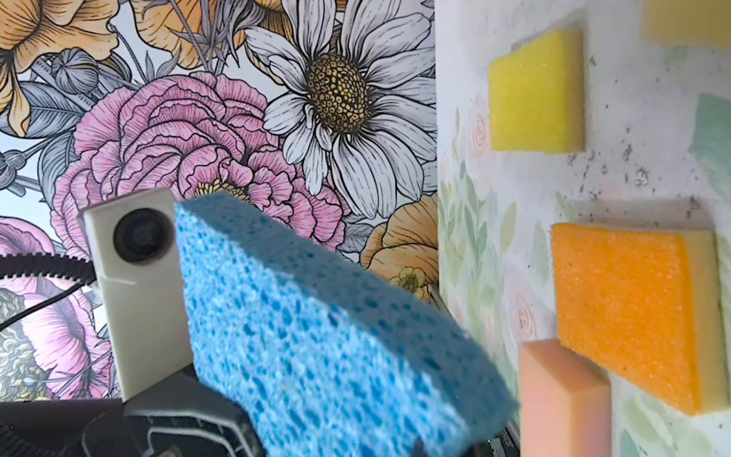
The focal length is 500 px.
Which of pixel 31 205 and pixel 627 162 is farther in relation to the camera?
pixel 31 205

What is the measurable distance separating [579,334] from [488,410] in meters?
0.223

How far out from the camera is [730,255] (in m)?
0.182

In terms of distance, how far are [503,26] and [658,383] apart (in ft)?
0.949

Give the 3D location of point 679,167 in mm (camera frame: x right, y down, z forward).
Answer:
(143, -25, 204)

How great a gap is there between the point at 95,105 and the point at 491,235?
51.1 cm

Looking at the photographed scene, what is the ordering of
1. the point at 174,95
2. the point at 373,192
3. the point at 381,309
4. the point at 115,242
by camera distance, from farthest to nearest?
the point at 373,192 → the point at 174,95 → the point at 115,242 → the point at 381,309

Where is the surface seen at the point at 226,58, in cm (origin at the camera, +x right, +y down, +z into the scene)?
(-17.4, -20.8, 65.9)

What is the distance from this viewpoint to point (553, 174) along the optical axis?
329mm

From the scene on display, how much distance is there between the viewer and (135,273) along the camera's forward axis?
22.4cm

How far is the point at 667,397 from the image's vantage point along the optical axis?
0.668ft

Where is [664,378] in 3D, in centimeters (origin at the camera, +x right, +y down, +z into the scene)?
(13.0, 6.1, 20.5)

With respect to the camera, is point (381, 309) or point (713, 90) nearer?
point (381, 309)

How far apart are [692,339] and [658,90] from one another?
0.106 m

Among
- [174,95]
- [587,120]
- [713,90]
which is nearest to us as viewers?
[713,90]

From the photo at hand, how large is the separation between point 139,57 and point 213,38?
0.090 metres

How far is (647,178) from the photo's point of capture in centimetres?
22.7

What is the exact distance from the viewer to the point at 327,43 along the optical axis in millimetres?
664

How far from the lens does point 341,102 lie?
0.687 metres

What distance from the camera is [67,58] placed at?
64.5 centimetres

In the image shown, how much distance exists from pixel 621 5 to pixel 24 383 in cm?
82.0

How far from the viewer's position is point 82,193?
2.260 feet

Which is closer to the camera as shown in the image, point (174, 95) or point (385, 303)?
point (385, 303)
